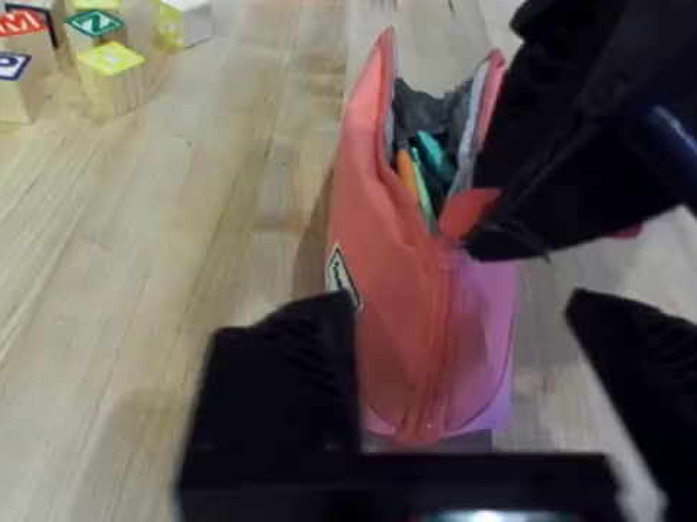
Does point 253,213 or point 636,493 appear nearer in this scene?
point 636,493

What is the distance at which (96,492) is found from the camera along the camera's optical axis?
0.199m

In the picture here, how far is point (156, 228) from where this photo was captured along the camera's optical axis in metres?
0.289

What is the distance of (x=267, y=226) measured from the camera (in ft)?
0.999

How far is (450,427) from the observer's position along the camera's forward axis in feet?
0.679

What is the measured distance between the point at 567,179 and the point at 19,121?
0.332 metres

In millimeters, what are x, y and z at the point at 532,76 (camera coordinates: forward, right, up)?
(157, 54, 55)

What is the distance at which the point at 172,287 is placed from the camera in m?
0.266

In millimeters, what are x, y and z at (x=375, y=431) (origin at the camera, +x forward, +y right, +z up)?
(226, 12, -73)

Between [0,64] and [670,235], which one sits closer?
[0,64]

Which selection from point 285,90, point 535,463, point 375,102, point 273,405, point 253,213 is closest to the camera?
point 535,463

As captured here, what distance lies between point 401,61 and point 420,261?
1.071 feet

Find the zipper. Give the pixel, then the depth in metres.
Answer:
[429, 380], 0.193 metres

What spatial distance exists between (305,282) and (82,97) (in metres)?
0.207

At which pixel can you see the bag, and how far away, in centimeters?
(426, 334), 18.7 centimeters

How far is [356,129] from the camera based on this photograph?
0.750 ft

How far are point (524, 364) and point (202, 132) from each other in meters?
0.245

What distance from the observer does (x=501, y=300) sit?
214mm

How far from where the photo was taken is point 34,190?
0.292m
